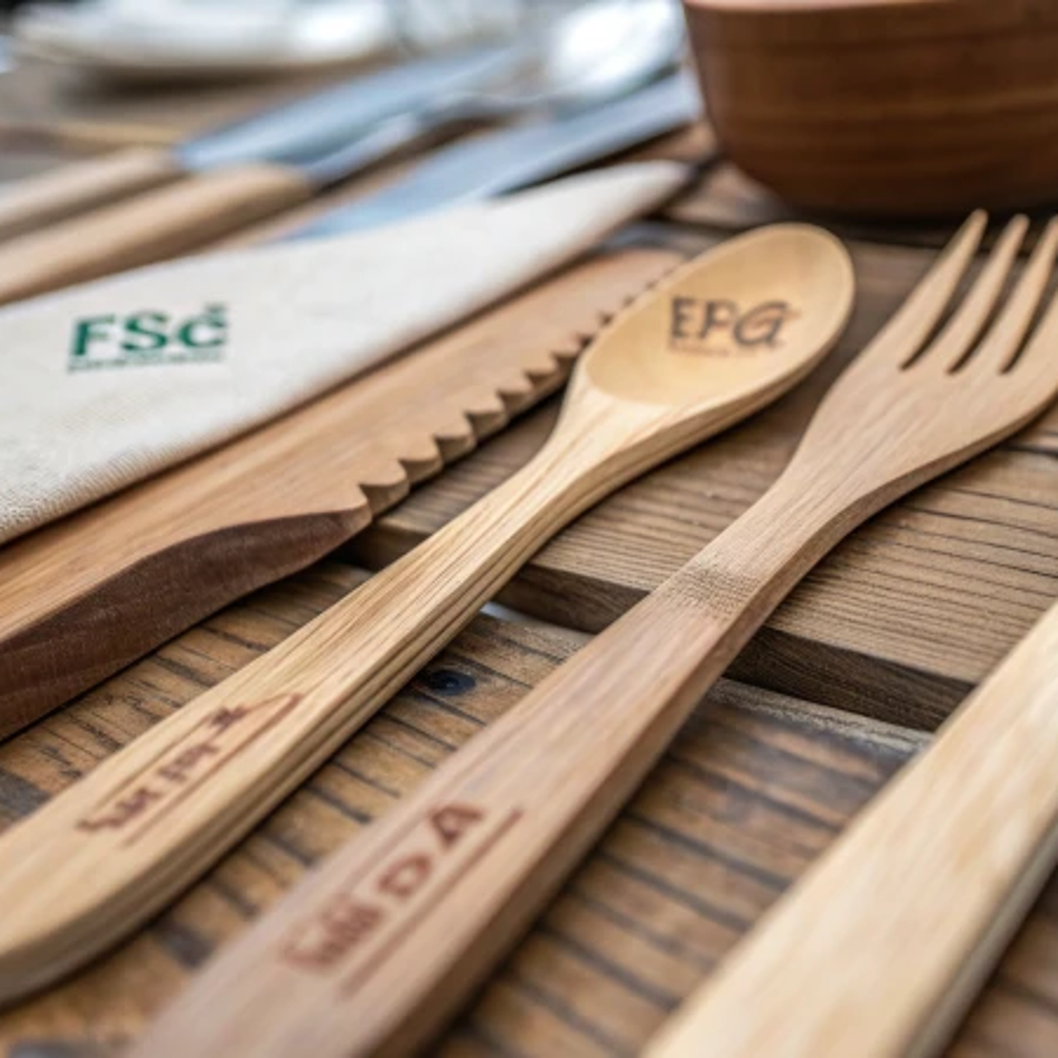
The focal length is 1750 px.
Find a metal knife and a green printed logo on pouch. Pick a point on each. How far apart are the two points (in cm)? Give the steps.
Metal knife: pixel (518, 158), depth ≈ 36.6 cm
Green printed logo on pouch: pixel (146, 339), depth ≈ 27.5 cm
Difference in the image plane ≈ 6.5 cm
Depth difference = 36.6 − 27.5 = 9.1 cm
Distance = √(difference in the image plane² + depth difference²) = √(6.5² + 9.1²) = 11.2 cm
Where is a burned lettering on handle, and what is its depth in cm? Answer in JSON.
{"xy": [393, 892], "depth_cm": 17.0}
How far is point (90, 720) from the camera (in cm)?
21.3
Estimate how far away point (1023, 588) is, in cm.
21.4
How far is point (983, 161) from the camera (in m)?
0.311
